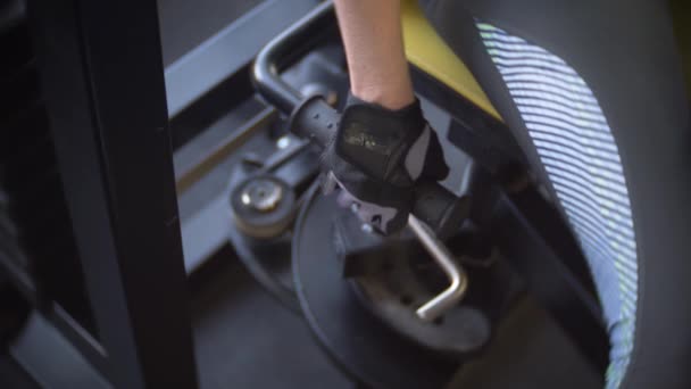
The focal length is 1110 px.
Prompt: camera to the black weightlifting glove longer than camera to the round metal disc @ <263, 206>?
Response: no

Prompt: What's the camera's distance to the glove velcro strap in cm? No need to be exact. Write numbers in words.
Response: one hundred four centimetres

Prompt: I need to know: is the black rubber grip over 200 centimetres from the camera?
Response: no

Prompt: What's the distance from my viewpoint to the surface at <361, 266> in cm? No need to be exact. Write numbers in words.
Response: one hundred thirty-three centimetres

